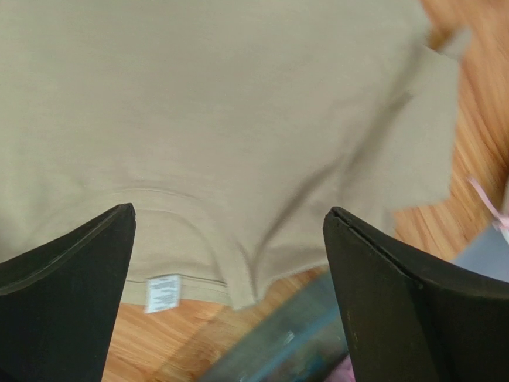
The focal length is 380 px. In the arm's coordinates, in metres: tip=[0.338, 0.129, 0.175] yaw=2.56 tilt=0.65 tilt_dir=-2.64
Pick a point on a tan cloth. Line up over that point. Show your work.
Tan cloth: pixel (219, 92)
Spot straight below the gripper: (160, 131)
Offset right in the image ≈ 0.048 m
Offset up in the image ≈ 0.028 m
Image right, in the arm's axes = (cos(yaw), sin(yaw)) = (cos(2.56), sin(2.56)) = (-0.836, 0.549)
Image up, in the arm's axes = (-sin(yaw), cos(yaw)) = (-0.549, -0.836)
Move = offset right · image right + offset up · image up = 0.048 · (-0.836, 0.549) + 0.028 · (-0.549, -0.836) = (-0.056, 0.003) m
New position = tip + move = (0.338, 0.129) + (-0.056, 0.003) = (0.282, 0.132) m
Length of the move = √((-0.056)² + 0.003²) = 0.056 m
Lined up before the move (within 0.02 m)? 0.056 ≥ 0.02, so no
